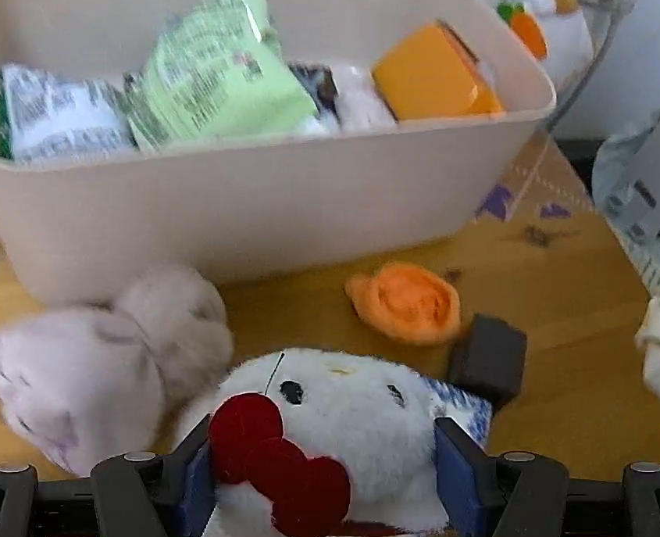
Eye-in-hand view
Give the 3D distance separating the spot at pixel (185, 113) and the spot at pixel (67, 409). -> 14.0 cm
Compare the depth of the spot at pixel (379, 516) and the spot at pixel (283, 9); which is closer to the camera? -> the spot at pixel (379, 516)
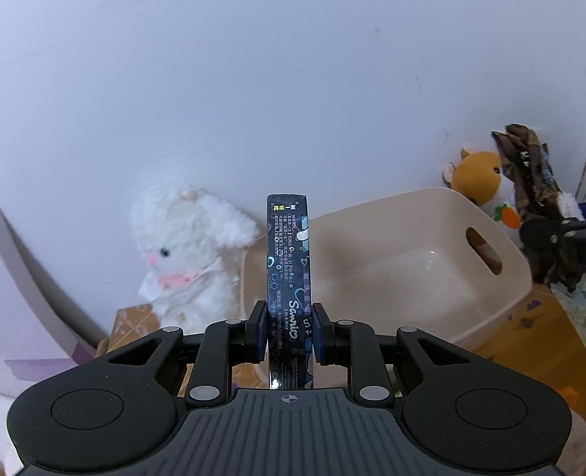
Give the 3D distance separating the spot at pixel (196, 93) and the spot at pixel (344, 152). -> 23.3 cm
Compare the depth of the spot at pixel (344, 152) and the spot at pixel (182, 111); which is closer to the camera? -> the spot at pixel (182, 111)
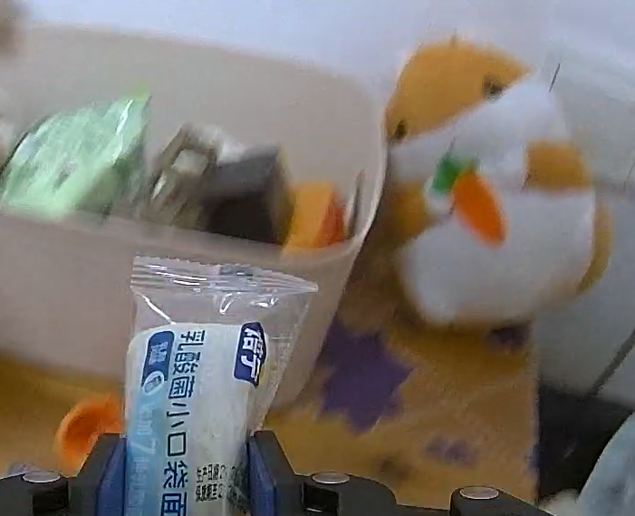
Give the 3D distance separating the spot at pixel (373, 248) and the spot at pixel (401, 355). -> 9.3 cm
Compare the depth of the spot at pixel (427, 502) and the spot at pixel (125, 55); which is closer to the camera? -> the spot at pixel (427, 502)
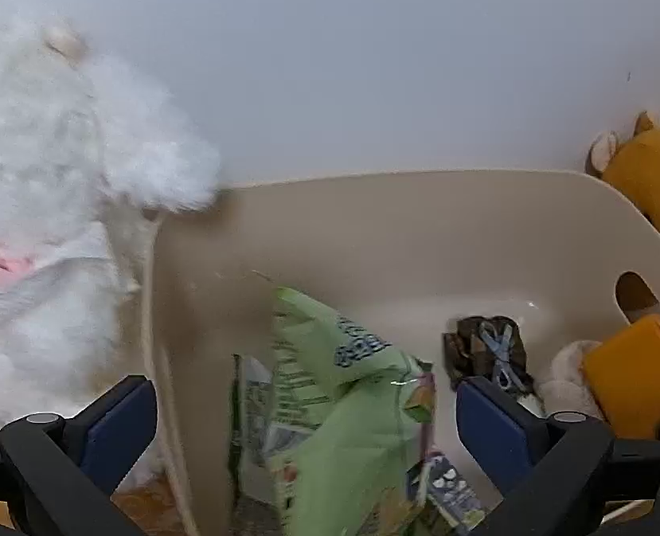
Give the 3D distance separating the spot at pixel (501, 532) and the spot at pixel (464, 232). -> 29.9 cm
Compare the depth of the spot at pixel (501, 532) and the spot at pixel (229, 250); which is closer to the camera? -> the spot at pixel (501, 532)
